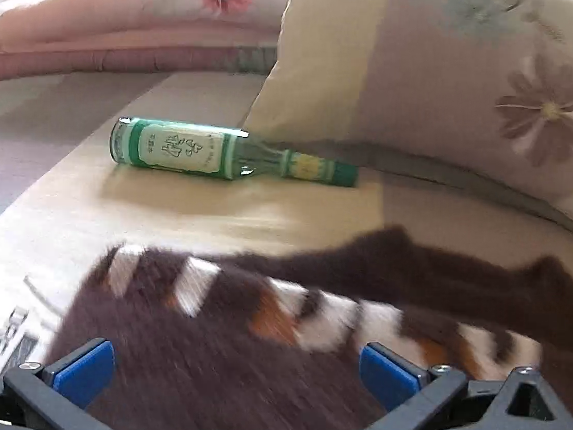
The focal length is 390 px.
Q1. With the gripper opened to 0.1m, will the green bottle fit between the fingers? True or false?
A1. true

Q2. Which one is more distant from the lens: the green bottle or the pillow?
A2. The green bottle, it's more distant.

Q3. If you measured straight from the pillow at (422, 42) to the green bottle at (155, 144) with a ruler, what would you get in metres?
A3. Straight line: 0.262m.

